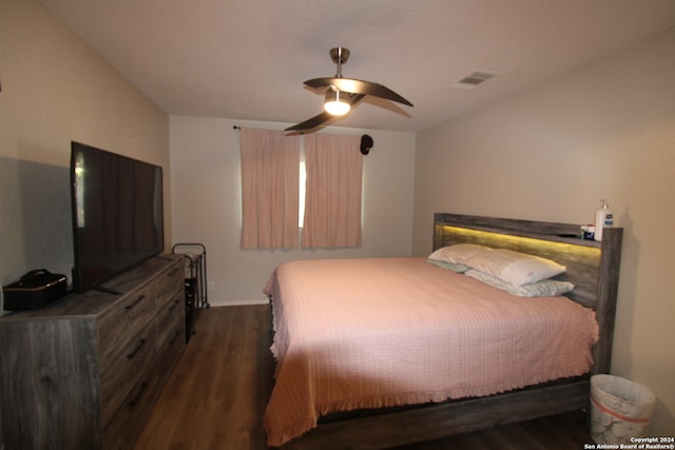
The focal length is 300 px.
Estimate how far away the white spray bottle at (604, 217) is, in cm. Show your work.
Opposite edges: (602, 199), (600, 241)
Actual size ≈ 27.8 cm
Apparent size = sqrt((602 - 600)^2 + (241 - 199)^2) = 42 px
Depth = focal length * actual size / apparent size = 300 * 27.8 / 42 = 198.6 cm
